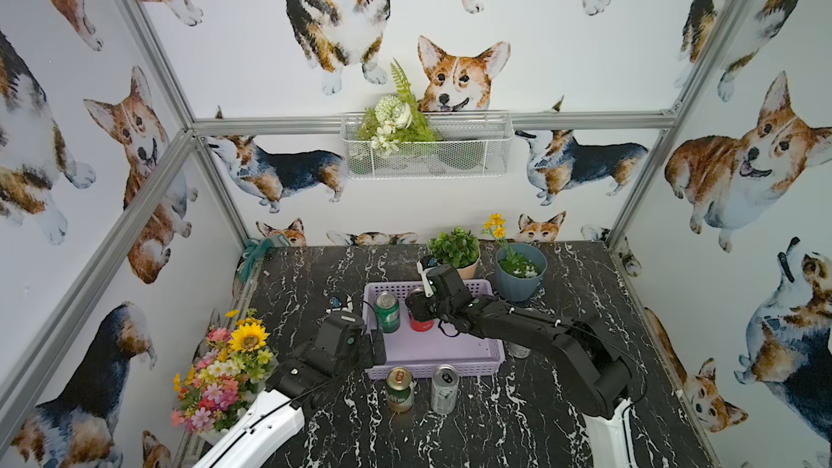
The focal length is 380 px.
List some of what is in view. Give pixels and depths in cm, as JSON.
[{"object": "green soda can", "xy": [387, 307], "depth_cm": 95.8}, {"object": "green and red can", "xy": [399, 387], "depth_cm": 82.4}, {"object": "sunflower bouquet with white fence", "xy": [234, 366], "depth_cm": 77.9}, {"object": "white flower fern bouquet", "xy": [394, 120], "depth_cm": 79.6}]
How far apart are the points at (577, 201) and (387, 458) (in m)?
0.895
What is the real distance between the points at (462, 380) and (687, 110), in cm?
84.2
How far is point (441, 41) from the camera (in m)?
0.835
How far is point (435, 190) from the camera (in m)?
1.124
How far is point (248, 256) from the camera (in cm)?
120.6
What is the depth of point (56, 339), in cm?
54.7
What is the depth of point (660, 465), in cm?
82.4
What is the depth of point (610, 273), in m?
1.171
